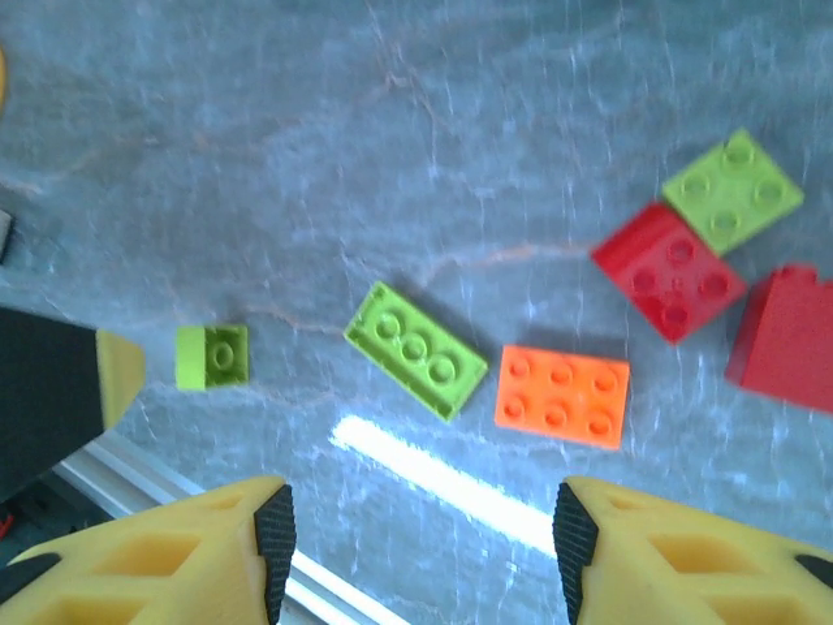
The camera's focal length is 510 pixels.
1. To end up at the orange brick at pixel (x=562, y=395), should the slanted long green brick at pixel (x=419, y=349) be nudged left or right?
right
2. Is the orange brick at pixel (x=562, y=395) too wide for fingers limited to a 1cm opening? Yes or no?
yes
